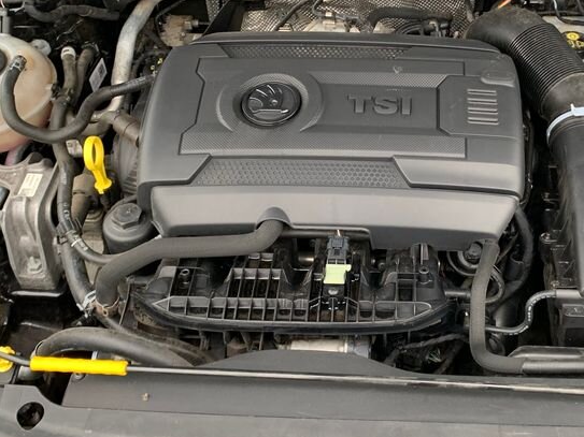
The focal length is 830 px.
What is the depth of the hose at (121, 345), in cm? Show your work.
Endpoints: (35, 348), (190, 363)
True size ≈ 18.8 cm
Size in the image = √((190 - 35)² + (363 - 348)²) = 156 px
Distance from the camera = focal length × true size / size in the image = 830 × 18.8 / 156 = 100.0 cm
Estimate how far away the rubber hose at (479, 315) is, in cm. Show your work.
Endpoints: (486, 240), (516, 374)
True size ≈ 16.1 cm
Size in the image = √((516 - 486)² + (374 - 240)²) = 137 px
Distance from the camera = focal length × true size / size in the image = 830 × 16.1 / 137 = 97.5 cm
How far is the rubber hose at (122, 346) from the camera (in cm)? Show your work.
Endpoints: (34, 348), (191, 363)
True size ≈ 18.9 cm
Size in the image = √((191 - 34)² + (363 - 348)²) = 158 px
Distance from the camera = focal length × true size / size in the image = 830 × 18.9 / 158 = 99.3 cm
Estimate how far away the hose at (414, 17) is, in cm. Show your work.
Endpoints: (366, 18), (451, 15)
True size ≈ 13.1 cm
Size in the image = √((451 - 366)² + (18 - 15)²) = 85 px
Distance from the camera = focal length × true size / size in the image = 830 × 13.1 / 85 = 127.9 cm
